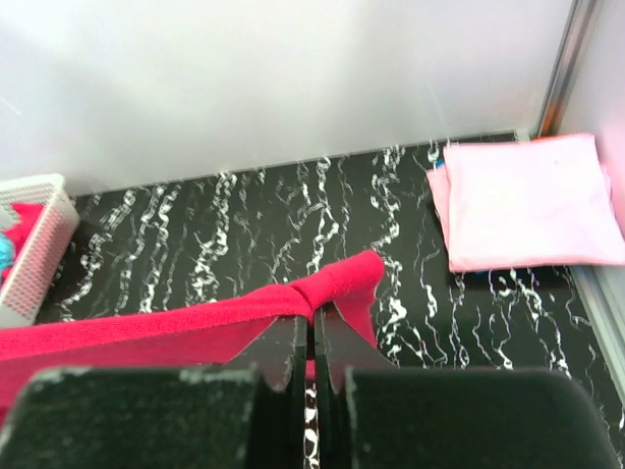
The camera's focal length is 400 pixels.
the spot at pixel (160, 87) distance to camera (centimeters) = 70.3
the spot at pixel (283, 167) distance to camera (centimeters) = 84.7
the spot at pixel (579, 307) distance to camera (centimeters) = 54.9
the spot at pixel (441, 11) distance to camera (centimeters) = 58.9
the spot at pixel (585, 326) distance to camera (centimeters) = 53.3
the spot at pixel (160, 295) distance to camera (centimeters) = 73.0
